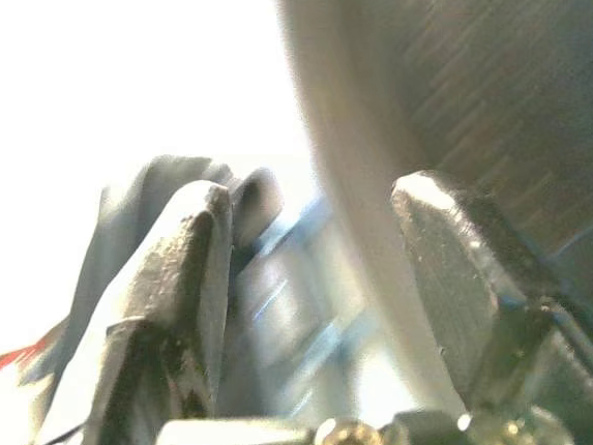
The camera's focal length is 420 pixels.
Prompt: Please report the distance between the lens and point <446, 349>. A rough figure will do.
Response: Approximately 79 mm.

Prompt: Looking at this photo, what's the depth of point <466, 351>? A rough figure will do.
Response: Maybe 70 mm.

Prompt: camera to point <95, 327> distance pls
A rough figure will do.
Response: Depth: 60 mm.

Prompt: distance between point <466, 351> and point <191, 273>? A rough figure will do.
Response: Roughly 46 mm in a straight line.

Prompt: Distance of point <194, 195> from the lens? A rough figure will do.
Response: It's roughly 79 mm from the lens.

Prompt: Range to point <438, 262>? A rough figure will do.
Response: The camera is 78 mm from point <438, 262>.

Prompt: Point <191, 273> — depth? A rough figure will do.
Response: Roughly 64 mm.

Prompt: how far point <438, 262> from point <446, 349>
A rough figure will do.
Response: Approximately 16 mm.

